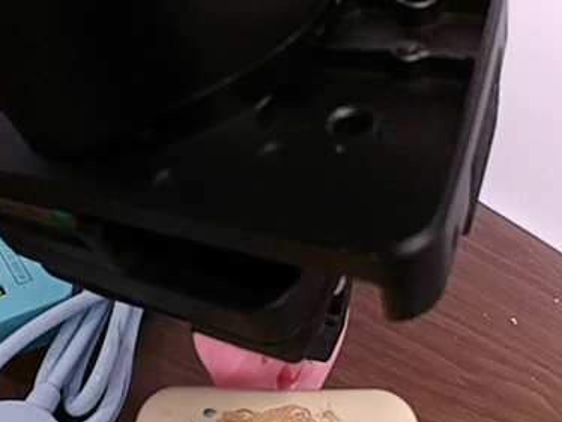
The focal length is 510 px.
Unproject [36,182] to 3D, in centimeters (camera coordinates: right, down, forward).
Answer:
(-3.4, -0.5, 6.6)

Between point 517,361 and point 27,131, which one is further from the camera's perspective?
point 517,361

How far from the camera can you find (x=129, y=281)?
0.235 feet

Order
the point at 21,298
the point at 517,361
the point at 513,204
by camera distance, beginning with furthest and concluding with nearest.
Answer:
the point at 513,204 → the point at 517,361 → the point at 21,298

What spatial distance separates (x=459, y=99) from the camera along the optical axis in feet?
0.188

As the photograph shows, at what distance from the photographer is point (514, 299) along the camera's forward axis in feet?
1.268

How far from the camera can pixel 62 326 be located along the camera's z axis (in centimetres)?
19.8

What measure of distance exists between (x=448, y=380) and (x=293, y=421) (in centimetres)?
23.8

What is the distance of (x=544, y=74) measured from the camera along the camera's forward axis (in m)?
0.445

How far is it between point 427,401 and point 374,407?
0.210m

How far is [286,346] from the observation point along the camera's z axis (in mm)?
68

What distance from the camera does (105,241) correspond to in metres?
0.066

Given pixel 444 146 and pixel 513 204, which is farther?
pixel 513 204

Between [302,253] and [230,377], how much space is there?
2.43 inches

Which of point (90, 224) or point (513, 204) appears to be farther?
point (513, 204)

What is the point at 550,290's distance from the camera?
423mm

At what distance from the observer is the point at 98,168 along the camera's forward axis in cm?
6.2

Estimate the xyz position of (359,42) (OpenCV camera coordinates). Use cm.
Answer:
(1.1, -2.3, 6.6)

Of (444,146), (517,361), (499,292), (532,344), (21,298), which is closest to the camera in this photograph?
(444,146)

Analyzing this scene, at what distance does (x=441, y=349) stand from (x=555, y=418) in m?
0.105

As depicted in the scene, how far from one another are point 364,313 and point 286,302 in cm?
25.5

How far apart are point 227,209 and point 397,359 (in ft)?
0.857

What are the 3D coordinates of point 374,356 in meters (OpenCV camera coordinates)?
(0.055, 0.083, 0.283)
